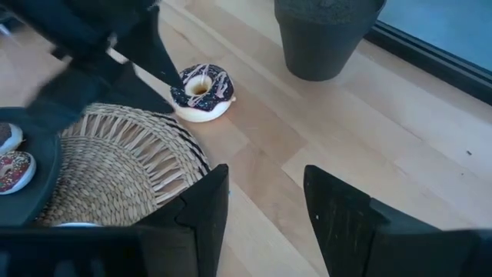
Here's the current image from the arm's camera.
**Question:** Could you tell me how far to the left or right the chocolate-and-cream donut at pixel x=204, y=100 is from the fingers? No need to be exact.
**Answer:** Left by 2in.

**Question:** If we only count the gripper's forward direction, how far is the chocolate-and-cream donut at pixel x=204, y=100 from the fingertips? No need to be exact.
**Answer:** About 8in.

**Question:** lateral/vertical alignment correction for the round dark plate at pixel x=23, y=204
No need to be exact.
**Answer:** Left by 10in, down by 4in.

